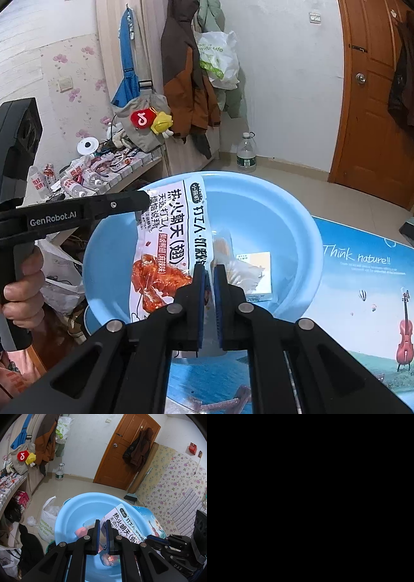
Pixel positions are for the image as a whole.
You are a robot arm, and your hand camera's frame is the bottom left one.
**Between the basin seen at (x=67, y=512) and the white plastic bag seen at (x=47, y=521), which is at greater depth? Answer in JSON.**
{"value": "white plastic bag"}

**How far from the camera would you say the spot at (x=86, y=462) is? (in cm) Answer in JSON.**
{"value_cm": 134.1}

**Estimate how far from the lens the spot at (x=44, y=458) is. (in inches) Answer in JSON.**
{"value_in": 22.8}

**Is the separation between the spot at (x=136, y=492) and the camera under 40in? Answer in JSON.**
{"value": false}

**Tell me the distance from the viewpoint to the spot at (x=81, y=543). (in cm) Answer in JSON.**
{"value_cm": 6.8}

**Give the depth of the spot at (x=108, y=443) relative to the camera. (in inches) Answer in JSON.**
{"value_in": 45.6}

